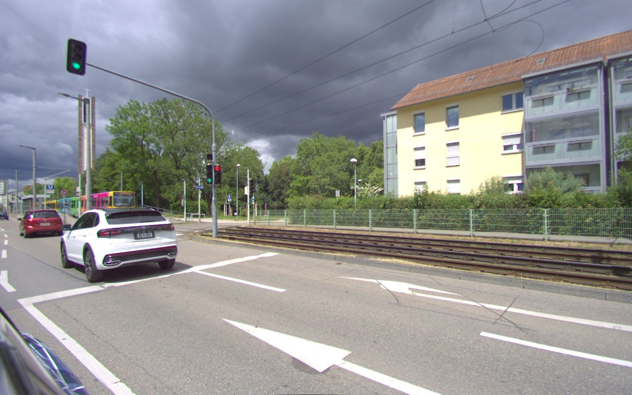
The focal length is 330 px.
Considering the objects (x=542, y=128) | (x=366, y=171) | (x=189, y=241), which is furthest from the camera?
(x=366, y=171)

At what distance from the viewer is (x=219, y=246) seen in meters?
12.1

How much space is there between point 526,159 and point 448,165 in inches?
211

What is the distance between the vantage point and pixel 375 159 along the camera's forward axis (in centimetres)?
6812

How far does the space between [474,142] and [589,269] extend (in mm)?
17055

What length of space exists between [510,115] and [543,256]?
15.7 m

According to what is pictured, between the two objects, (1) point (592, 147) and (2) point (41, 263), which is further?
(1) point (592, 147)

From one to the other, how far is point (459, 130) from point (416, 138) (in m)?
3.20

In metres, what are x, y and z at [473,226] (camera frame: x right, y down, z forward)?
(6.52, 1.19, 13.19)

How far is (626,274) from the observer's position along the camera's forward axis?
6.73 m

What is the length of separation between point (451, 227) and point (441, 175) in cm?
883

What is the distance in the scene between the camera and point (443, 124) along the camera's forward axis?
24144 millimetres

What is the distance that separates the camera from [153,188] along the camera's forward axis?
5784 cm

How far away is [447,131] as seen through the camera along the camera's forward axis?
941 inches

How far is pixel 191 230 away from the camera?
6821 mm

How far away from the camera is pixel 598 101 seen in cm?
1693

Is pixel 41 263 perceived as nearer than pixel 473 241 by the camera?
Yes

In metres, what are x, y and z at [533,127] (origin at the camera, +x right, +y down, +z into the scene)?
(13.80, -4.13, 20.36)

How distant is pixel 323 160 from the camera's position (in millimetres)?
78397

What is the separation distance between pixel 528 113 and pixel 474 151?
4.16 metres

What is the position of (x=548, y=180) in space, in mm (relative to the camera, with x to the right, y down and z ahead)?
(11380, -719, 15765)

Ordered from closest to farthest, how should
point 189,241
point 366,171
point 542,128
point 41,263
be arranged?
point 189,241 < point 41,263 < point 542,128 < point 366,171

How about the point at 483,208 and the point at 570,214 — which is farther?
the point at 483,208
